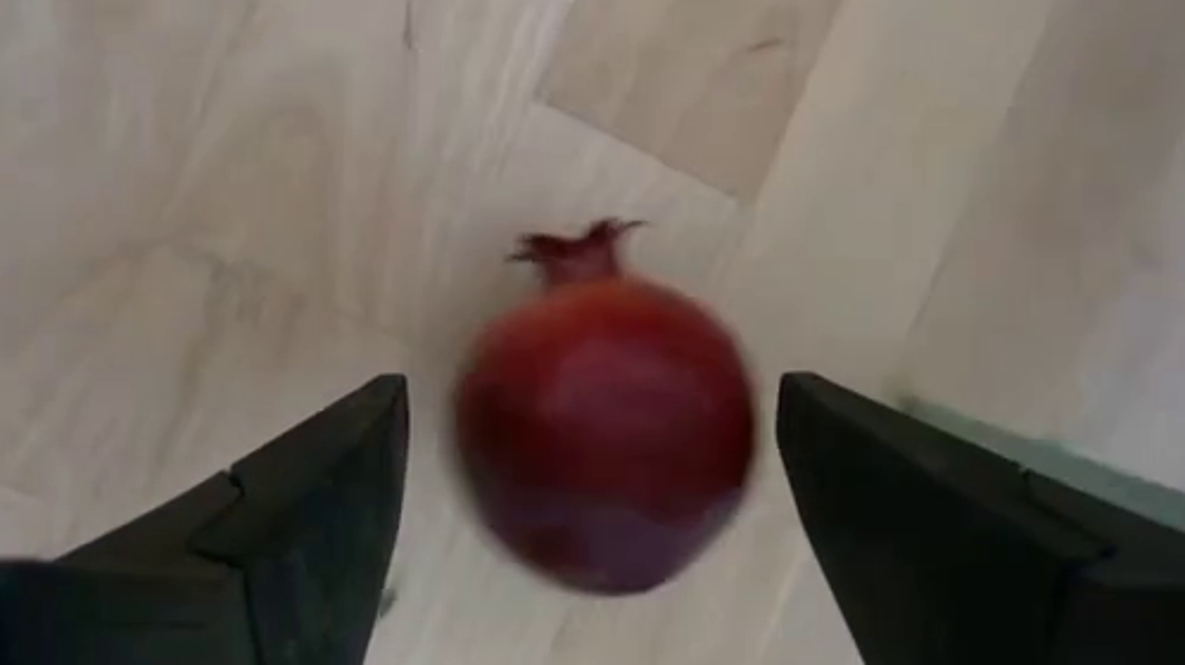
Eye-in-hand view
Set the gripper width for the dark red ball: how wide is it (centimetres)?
4.5 cm
